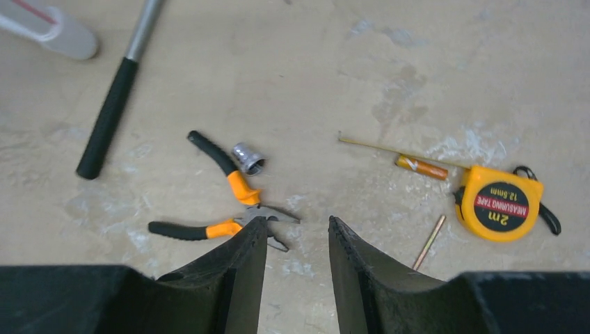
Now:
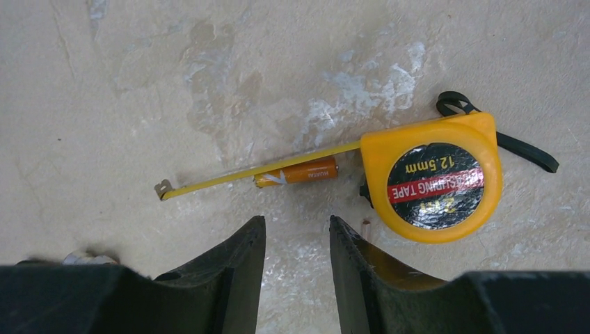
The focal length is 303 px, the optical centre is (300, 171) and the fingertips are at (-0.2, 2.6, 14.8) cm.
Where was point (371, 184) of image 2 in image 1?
[468, 189]
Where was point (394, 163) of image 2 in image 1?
[487, 184]
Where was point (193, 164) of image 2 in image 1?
[358, 133]
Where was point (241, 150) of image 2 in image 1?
[393, 140]
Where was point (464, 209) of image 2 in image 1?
[510, 226]
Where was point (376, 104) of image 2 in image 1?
[481, 155]
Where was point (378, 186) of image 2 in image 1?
[472, 192]
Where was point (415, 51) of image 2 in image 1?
[513, 140]
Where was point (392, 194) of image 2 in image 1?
[477, 200]
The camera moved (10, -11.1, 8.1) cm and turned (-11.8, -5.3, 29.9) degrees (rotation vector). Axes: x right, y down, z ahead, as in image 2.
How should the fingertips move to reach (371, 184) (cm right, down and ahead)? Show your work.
Match in image 1: (468, 189)
Lens distortion: small
Without the rotation = (468, 189) rotated by (11.8, 5.3, -29.9) degrees = (482, 25)
Parallax in y = 25 − 184 = -159 px
Pixels from centre = 25 − 171 = -146 px
Depth = (focal length × move down − pixels from centre × move ahead) ÷ parallax = (303 × (-11.1) − (-146) × 8.1) ÷ (-159) = (-3363.3 − (-1182.6)) ÷ (-159) = -2180.7 ÷ (-159) = 13.7 cm
Right of the camera = (x − centre x) × depth ÷ focal length = (371 − 300) × 13.7 ÷ 303 = 3.2 cm
Down from the camera = (y − centre y) × depth ÷ focal length = (184 − 171) × 13.7 ÷ 303 = 0.6 cm
Offset = (right, down, depth) − fingertips = (3.2, 0.6, 13.7) − (-0.2, 2.6, 14.8) = (3.4, -2.0, -1.1) cm
Between the fingers? no
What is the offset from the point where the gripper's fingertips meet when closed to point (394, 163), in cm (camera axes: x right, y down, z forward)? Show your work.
Match in image 1: (487, 184)
Lens distortion: small
Without the rotation = (487, 184) rotated by (11.8, 5.3, -29.9) degrees = (499, 8)
Parallax in y = 8 − 163 = -155 px
Pixels from centre = 8 − 171 = -163 px
Depth = (focal length × move down − pixels from centre × move ahead) ÷ parallax = (303 × (-11.1) − (-163) × 8.1) ÷ (-155) = (-3363.3 − (-1320.3)) ÷ (-155) = -2043 ÷ (-155) = 13.2 cm
Right of the camera = (x − centre x) × depth ÷ focal length = (394 − 300) × 13.2 ÷ 303 = 4.1 cm
Down from the camera = (y − centre y) × depth ÷ focal length = (163 − 171) × 13.2 ÷ 303 = -0.3 cm
Offset = (right, down, depth) − fingertips = (4.1, -0.3, 13.2) − (-0.2, 2.6, 14.8) = (4.3, -2.9, -1.6) cm
Between the fingers? no
